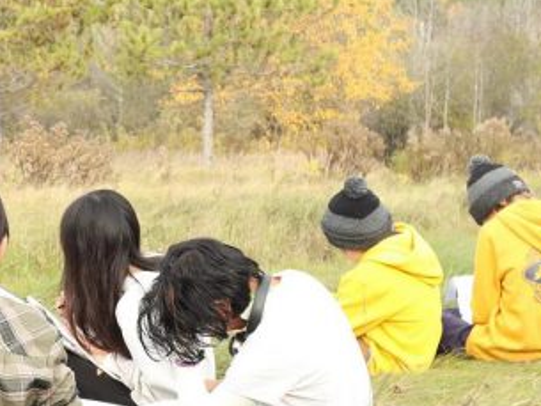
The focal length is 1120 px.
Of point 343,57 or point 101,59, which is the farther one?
point 343,57

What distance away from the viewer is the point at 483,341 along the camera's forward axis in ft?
16.7

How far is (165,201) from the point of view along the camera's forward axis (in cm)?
938

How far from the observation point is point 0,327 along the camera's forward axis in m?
2.77

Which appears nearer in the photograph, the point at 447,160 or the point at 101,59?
the point at 447,160

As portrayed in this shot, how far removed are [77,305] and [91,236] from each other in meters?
0.29

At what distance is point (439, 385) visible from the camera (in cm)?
439

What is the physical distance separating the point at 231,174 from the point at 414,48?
51.9 ft

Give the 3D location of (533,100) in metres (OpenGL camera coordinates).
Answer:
(5.91, 2.33, -26.16)

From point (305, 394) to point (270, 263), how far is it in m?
4.84

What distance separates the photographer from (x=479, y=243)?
16.5 ft

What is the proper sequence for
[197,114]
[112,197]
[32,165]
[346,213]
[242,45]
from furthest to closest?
[197,114]
[242,45]
[32,165]
[346,213]
[112,197]

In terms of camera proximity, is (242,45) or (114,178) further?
(242,45)

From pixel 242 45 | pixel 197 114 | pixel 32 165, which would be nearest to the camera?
pixel 32 165

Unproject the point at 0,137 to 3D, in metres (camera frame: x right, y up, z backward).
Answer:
(-5.37, 1.31, -21.97)

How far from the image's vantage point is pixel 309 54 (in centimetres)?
2487

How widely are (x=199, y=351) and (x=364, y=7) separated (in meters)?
25.0

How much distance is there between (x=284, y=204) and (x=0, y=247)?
6.06m

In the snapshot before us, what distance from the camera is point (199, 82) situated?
21664mm

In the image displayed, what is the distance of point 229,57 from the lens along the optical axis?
2049cm

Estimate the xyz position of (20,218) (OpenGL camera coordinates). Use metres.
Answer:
(-1.81, -0.11, -7.98)

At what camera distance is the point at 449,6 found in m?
47.3

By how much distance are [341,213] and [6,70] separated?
58.7ft
